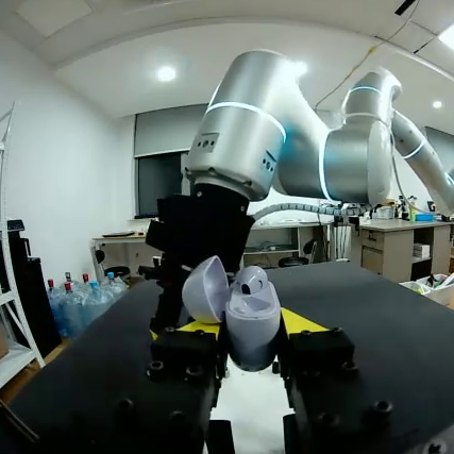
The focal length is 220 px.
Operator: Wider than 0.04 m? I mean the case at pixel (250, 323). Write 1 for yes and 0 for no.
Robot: 0
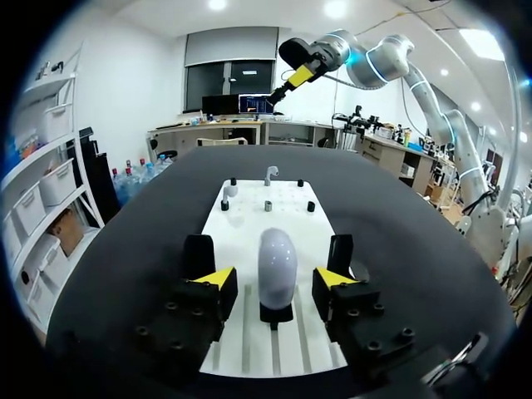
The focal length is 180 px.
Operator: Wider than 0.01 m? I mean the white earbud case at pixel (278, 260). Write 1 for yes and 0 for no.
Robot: 1
